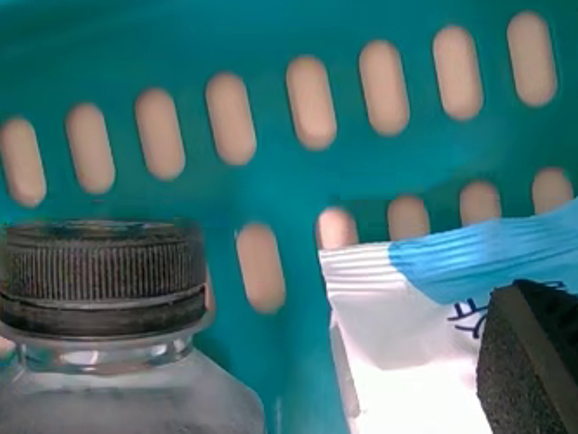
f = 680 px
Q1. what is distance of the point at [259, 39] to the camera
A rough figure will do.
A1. 16 cm.

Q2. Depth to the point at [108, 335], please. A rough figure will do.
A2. 11 cm.

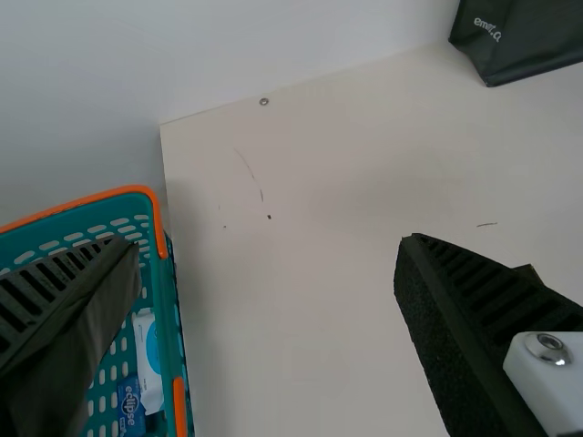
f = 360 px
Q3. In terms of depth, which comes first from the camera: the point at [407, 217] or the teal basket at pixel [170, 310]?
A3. The teal basket at pixel [170, 310].

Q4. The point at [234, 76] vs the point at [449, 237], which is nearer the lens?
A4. The point at [449, 237].

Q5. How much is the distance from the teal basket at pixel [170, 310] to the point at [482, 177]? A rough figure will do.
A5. 40 cm.

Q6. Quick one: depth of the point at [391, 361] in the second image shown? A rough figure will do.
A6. 35 cm.

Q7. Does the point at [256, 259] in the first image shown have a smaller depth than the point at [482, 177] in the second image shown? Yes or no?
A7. Yes.

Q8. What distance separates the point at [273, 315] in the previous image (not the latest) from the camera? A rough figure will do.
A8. 17 cm.

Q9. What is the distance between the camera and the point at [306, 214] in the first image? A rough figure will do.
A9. 17 cm.

